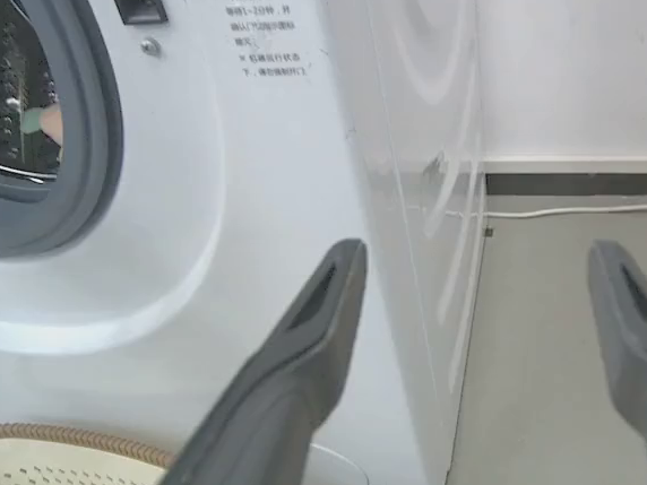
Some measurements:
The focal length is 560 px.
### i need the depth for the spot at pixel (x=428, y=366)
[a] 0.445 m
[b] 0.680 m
a

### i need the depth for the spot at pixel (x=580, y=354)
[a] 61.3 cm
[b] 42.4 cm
a

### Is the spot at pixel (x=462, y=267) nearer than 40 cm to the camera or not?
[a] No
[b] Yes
a

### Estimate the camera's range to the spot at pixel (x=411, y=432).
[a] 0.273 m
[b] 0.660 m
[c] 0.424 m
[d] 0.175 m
c

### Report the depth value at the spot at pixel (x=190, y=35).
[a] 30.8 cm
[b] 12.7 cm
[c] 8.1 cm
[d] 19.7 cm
a

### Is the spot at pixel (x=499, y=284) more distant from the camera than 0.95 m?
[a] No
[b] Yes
a

